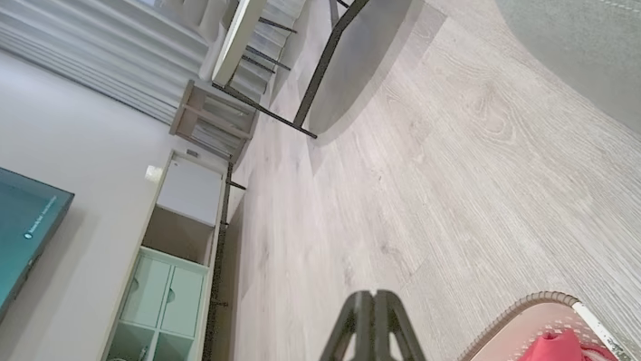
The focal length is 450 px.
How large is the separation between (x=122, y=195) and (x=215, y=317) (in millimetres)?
1209

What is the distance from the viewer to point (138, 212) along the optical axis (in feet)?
9.962

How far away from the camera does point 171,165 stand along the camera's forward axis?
2738mm

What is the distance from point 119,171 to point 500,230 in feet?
10.239

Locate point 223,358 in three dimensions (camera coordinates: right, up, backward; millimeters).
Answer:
(-439, -809, -2004)

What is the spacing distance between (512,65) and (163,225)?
2.008 m

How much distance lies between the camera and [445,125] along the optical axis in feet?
3.324

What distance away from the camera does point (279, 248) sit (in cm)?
182.0

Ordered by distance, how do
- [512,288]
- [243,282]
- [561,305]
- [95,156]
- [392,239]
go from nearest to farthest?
[561,305]
[512,288]
[392,239]
[243,282]
[95,156]

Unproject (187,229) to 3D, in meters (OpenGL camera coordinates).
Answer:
(-0.695, -0.264, -2.441)

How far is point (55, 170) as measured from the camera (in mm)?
3051

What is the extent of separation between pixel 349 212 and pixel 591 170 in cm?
79.8

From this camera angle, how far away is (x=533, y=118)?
2.450 feet

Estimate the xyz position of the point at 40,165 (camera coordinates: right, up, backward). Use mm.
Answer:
(-1757, 81, -3035)

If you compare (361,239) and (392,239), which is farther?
(361,239)

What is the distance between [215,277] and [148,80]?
2.064 meters

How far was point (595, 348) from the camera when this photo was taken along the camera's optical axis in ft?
1.381

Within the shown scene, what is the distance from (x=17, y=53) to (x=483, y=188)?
4315mm

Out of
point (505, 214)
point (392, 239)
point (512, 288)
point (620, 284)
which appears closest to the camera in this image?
point (620, 284)

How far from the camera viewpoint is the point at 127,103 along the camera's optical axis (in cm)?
415.1

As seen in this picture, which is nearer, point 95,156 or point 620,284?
point 620,284

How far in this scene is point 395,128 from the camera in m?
1.255

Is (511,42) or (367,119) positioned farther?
(367,119)
